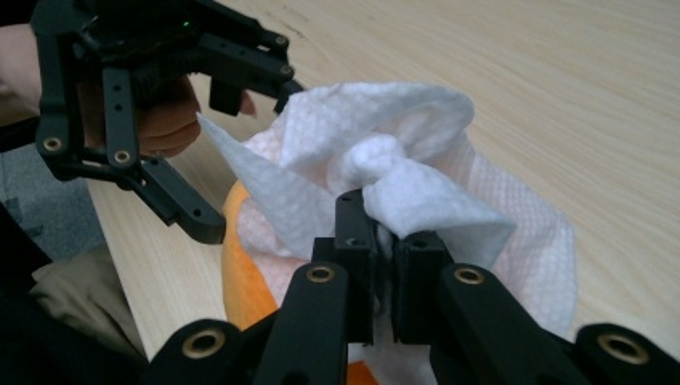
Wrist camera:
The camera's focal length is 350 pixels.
which nearer point [461, 26] vs point [586, 146]: point [586, 146]
point [453, 246] distance from lens (centimeters): 9
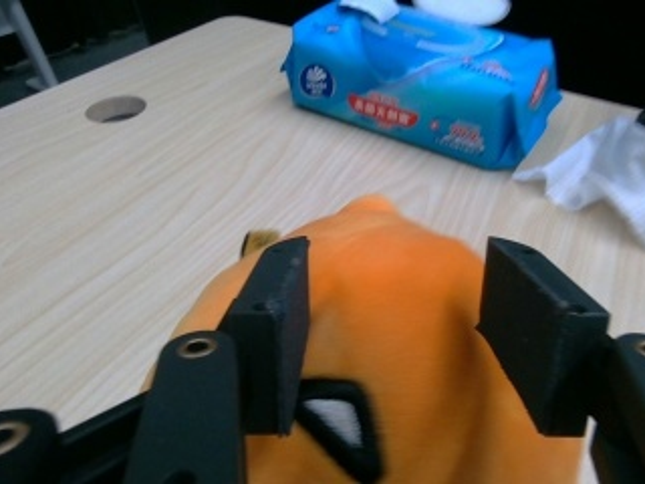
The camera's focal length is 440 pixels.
which nearer point [41, 150] vs point [71, 228]: point [71, 228]
point [641, 253] distance from lens (centimeters): 26
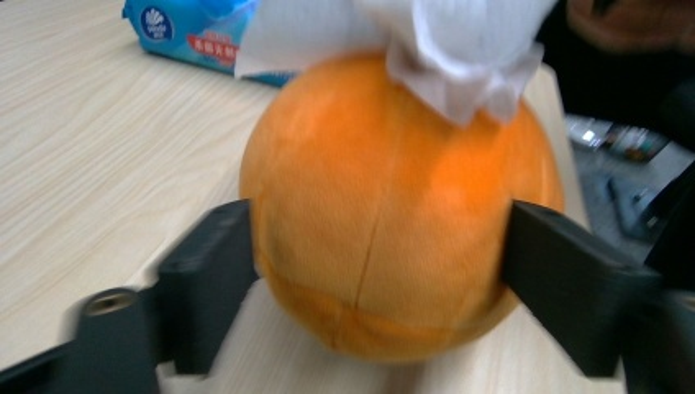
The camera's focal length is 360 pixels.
which nearer point [669, 38] vs point [71, 99]: point [669, 38]
point [546, 350] distance from lens (centimeters): 16
